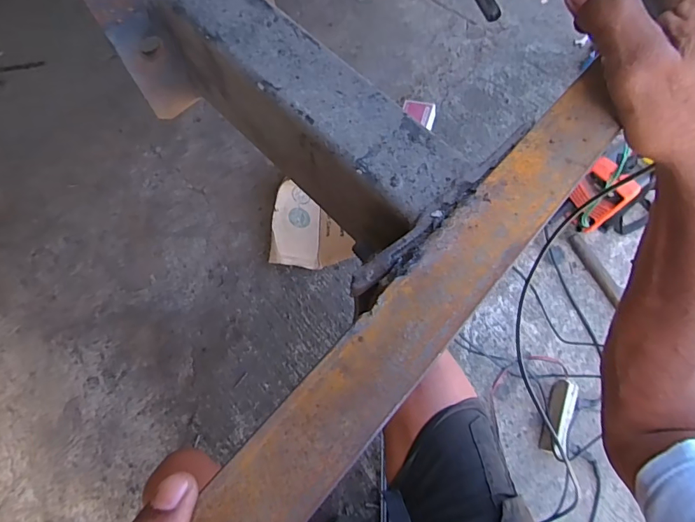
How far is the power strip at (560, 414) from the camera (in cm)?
84.5
